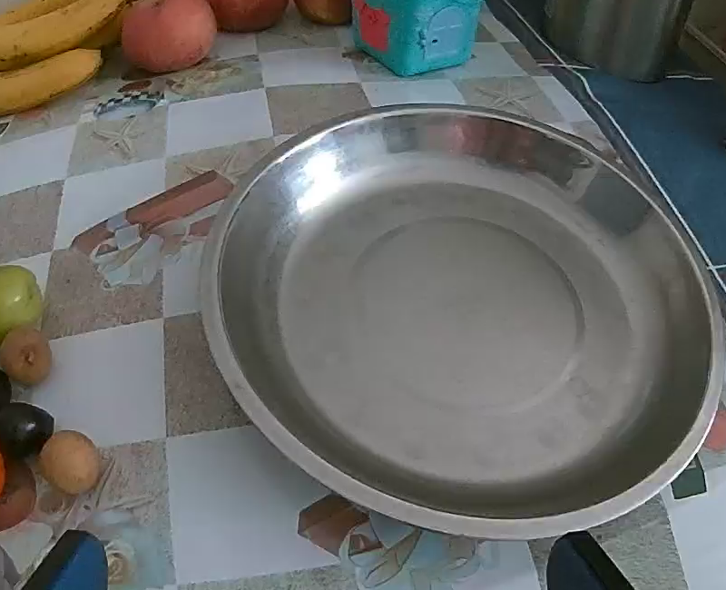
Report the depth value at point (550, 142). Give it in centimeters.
28.6 centimeters
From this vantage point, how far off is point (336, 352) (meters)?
0.235 meters
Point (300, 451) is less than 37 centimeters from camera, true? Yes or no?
yes
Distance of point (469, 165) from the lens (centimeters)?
29.8 centimeters
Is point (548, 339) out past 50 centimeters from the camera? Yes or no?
no
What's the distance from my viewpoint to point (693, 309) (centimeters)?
22.6 centimeters
